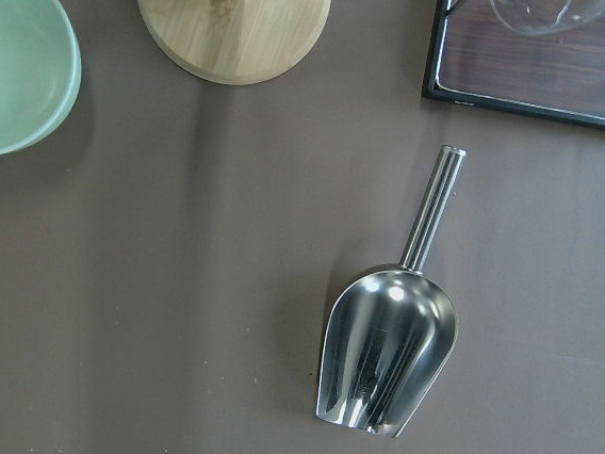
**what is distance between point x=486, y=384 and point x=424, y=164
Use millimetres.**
193mm.

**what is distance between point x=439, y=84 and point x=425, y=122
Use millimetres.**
31mm.

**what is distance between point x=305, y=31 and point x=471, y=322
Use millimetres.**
272mm.

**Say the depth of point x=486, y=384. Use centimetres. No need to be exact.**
42cm.

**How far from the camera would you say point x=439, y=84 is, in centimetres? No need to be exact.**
39cm.

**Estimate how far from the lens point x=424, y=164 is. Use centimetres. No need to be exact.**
40cm.

